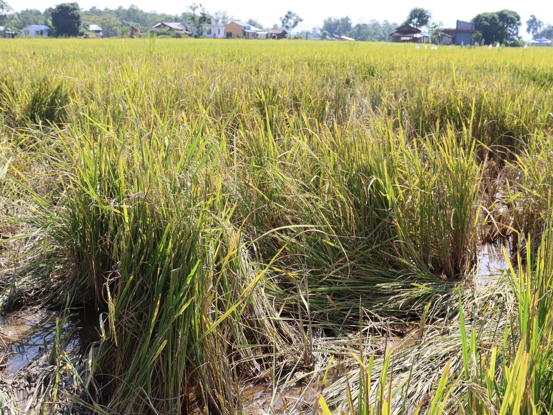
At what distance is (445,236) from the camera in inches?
82.5

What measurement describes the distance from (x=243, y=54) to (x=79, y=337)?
8.02 m

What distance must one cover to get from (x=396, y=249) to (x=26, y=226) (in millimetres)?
1790

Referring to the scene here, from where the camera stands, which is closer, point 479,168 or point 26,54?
point 479,168

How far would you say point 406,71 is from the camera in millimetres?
5627

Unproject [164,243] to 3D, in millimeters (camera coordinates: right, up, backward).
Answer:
(-369, -120, -1477)

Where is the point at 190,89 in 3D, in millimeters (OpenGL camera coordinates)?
(-725, 989, -3783)

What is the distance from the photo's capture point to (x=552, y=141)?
9.58 feet

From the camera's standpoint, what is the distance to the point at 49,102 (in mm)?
3673

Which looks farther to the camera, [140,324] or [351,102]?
[351,102]

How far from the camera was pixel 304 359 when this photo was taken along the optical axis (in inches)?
64.7

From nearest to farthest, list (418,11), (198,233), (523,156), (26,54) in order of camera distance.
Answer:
(198,233)
(523,156)
(26,54)
(418,11)

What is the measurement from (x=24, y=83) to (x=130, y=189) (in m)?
2.94

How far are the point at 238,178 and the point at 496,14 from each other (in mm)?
69453

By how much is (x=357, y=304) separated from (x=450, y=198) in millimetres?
679

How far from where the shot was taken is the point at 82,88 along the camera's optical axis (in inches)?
144

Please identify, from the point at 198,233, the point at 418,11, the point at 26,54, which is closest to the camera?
the point at 198,233

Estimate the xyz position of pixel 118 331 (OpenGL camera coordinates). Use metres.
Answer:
(-0.53, -0.42, -1.49)

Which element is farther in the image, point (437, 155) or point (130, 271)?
point (437, 155)

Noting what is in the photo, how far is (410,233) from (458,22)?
209 ft

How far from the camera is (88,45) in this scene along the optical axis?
1276 cm

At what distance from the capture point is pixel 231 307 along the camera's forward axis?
1.29 meters

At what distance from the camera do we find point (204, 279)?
1404 mm
